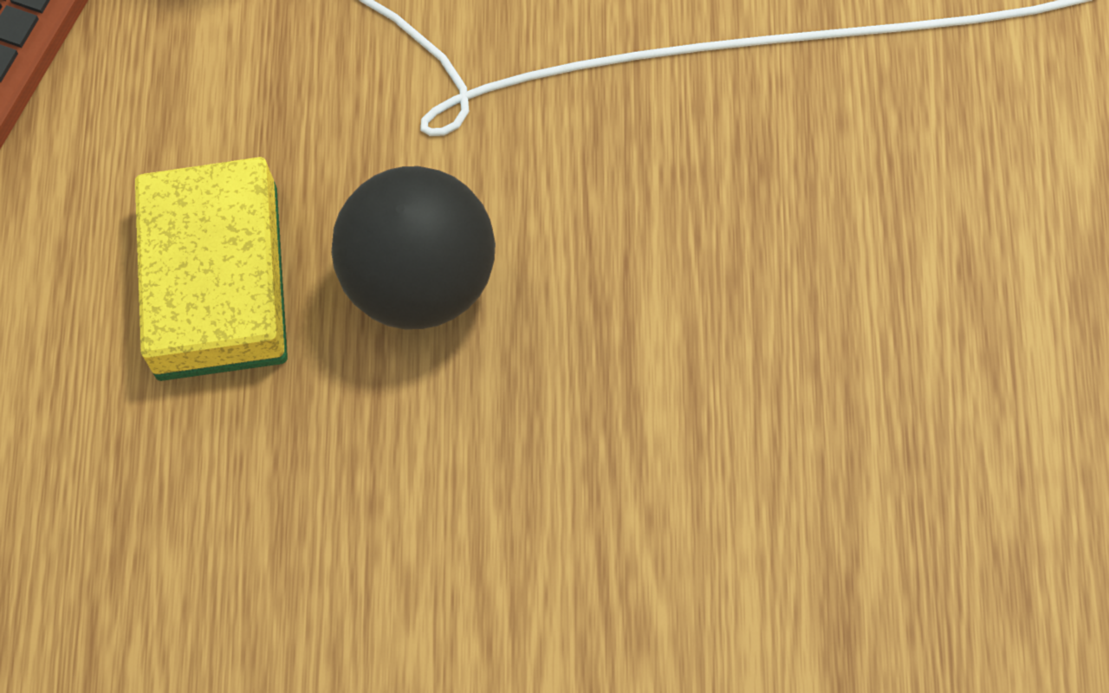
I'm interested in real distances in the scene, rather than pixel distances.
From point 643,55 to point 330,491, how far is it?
235mm

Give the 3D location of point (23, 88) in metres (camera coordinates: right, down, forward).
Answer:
(-0.233, -0.113, 1.135)

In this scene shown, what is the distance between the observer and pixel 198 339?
105.5 cm

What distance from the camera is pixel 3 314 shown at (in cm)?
110.0

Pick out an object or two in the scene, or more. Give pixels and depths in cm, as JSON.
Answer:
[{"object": "ball", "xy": [413, 248], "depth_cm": 102.0}]

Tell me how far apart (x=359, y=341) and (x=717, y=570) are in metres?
0.181

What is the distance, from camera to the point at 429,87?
1.125 metres

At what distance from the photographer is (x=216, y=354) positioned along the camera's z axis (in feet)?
3.478

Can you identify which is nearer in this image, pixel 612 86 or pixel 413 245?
pixel 413 245

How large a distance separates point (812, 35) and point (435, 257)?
0.677ft

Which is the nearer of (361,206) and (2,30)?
(361,206)

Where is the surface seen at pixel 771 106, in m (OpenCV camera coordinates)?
(0.093, -0.102, 1.103)

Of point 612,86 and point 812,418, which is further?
point 612,86

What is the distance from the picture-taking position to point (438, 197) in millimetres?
1029

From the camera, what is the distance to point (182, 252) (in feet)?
3.520

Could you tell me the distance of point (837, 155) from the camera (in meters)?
1.089

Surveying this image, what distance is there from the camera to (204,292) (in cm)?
106.4

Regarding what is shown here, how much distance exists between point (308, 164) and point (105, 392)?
132 millimetres
